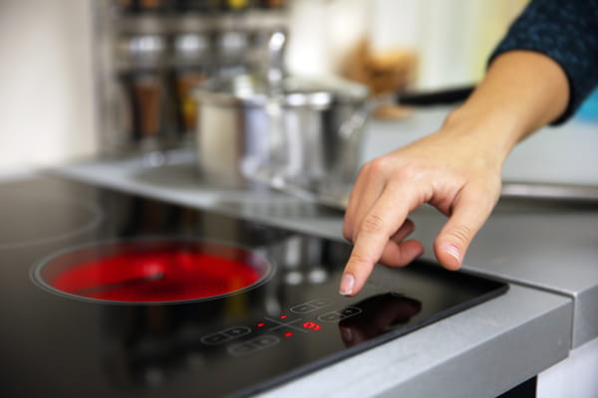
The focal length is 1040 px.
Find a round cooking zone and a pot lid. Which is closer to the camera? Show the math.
Round cooking zone: pixel (151, 272), depth ≈ 78.9 cm
Pot lid: pixel (279, 91), depth ≈ 102.5 cm
Compare the depths: 78.9 < 102.5
Closer: round cooking zone
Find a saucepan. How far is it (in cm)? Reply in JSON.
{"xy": [279, 130], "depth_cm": 101.4}
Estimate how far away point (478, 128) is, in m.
0.782
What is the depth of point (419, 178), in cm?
74.0
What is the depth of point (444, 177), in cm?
74.4
